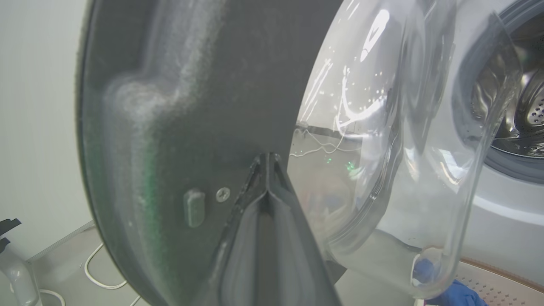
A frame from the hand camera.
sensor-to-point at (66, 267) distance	607 mm.
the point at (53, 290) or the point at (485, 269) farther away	The point at (53, 290).
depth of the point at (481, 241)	444 mm.
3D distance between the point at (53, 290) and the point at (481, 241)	1123 mm.
